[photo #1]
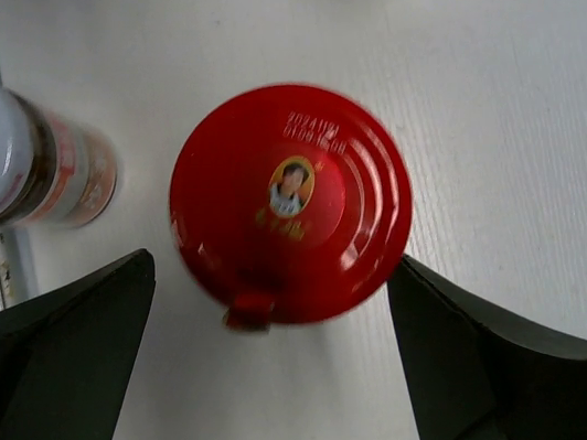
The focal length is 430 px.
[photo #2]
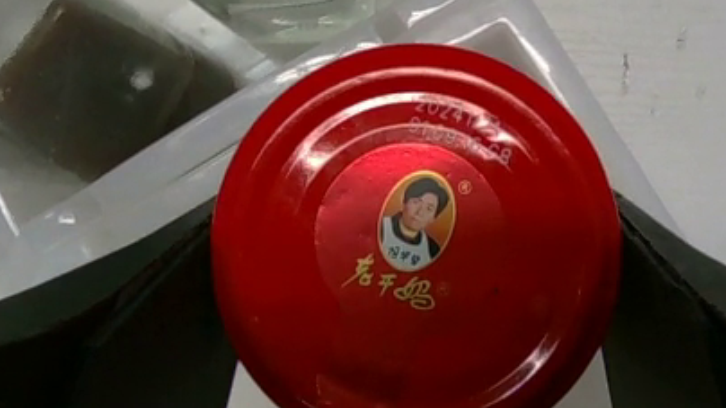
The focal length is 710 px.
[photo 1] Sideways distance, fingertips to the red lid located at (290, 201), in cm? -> Right: 0.7cm.
